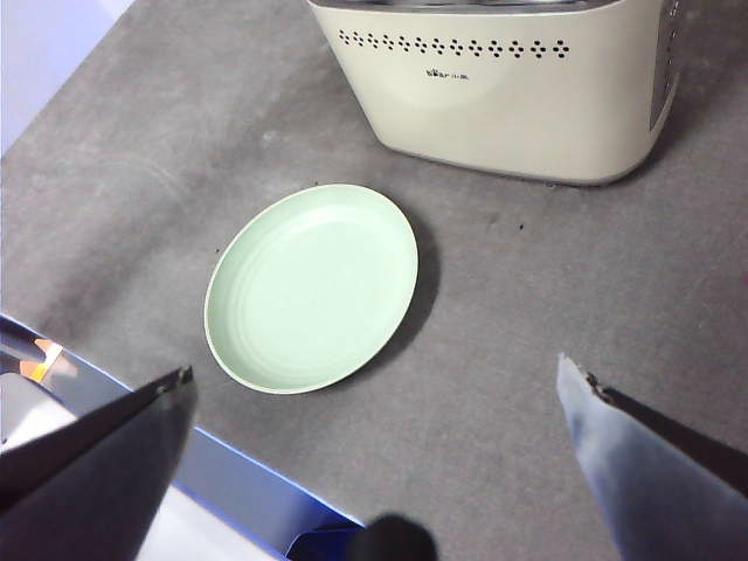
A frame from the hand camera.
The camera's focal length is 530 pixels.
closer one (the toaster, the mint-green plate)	toaster
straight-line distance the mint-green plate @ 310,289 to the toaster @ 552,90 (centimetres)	24.9
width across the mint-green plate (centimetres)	19.6
